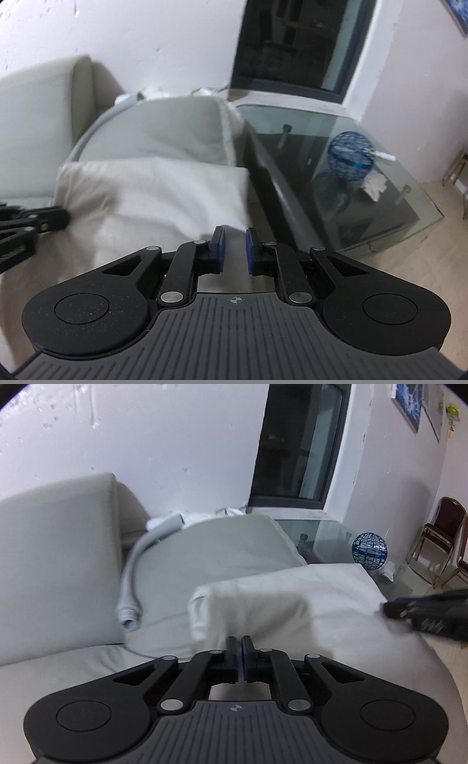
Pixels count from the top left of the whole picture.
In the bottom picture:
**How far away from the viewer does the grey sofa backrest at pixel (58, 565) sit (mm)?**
Around 260mm.

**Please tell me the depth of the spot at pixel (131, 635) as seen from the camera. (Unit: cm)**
Somewhere near 28.6cm.

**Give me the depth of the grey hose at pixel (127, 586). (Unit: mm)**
Roughly 339mm.

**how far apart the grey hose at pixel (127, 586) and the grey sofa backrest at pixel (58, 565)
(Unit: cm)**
About 13.1cm apart.

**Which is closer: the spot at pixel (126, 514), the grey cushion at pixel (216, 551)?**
The nearer one is the grey cushion at pixel (216, 551).

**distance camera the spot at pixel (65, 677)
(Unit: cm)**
23.8cm.

